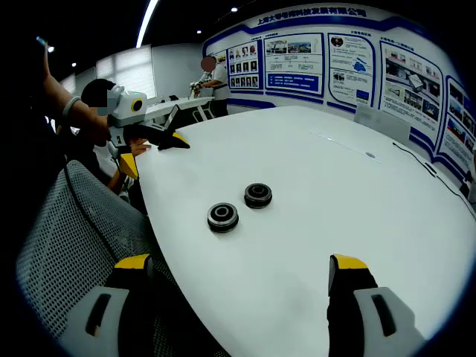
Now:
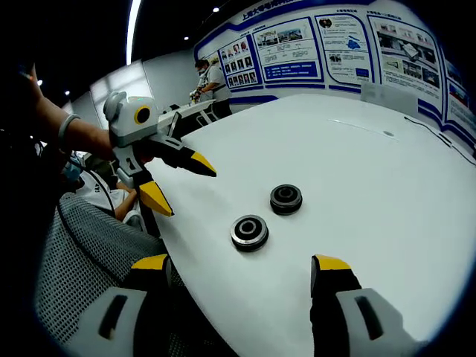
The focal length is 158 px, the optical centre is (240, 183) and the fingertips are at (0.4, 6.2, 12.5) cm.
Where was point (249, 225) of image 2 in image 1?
[223, 210]
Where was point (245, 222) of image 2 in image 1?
[220, 208]
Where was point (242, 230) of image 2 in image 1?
[217, 213]
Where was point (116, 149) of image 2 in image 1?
[112, 128]
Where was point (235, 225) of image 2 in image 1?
[211, 209]
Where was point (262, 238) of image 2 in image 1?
[232, 221]
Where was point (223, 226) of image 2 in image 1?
[201, 208]
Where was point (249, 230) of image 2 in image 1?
[222, 214]
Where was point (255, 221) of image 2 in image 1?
[228, 208]
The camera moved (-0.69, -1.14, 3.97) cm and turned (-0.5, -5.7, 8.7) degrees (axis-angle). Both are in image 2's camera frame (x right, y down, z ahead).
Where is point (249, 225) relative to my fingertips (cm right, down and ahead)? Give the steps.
Same point in image 1: (223, 210)
Lens distortion: too large to triangulate
Depth by eye ~ 17.6 cm
Right of the camera = (x - centre x) * depth / focal length = (249 - 240) * 17.6 / 158 = 1.0 cm
Down from the camera = (y - centre y) * depth / focal length = (225 - 183) * 17.6 / 158 = 4.7 cm
From the fingertips = (right, down, depth) - fingertips = (1.0, 4.7, 17.6) - (0.4, 6.2, 12.5) = (0.6, -1.5, 5.1) cm
If I closed now, would that point be between the fingertips? no
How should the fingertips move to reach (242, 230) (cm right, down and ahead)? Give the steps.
Same point in image 1: (217, 213)
Lens distortion: small
With the camera's turn undone = (217, 213) rotated by (0.5, 5.7, -8.7) degrees = (237, 213)
Parallax in y = 213 - 230 = -17 px
Pixels from centre = 213 - 183 = 30 px
Depth = (focal length * move down - pixels from centre * move ahead) / parallax = (158 * (-1.14) - 30 * 3.97) / (-17) = (-180.12 - 119.1) / (-17) = -299.22 / (-17) = 17.6 cm
Right of the camera = (x - centre x) * depth / focal length = (242 - 240) * 17.6 / 158 = 0.2 cm
Down from the camera = (y - centre y) * depth / focal length = (230 - 183) * 17.6 / 158 = 5.2 cm
From the fingertips = (right, down, depth) - fingertips = (0.2, 5.2, 17.6) - (0.4, 6.2, 12.5) = (-0.2, -1.0, 5.1) cm
If I closed now, would that point be between the fingertips? no
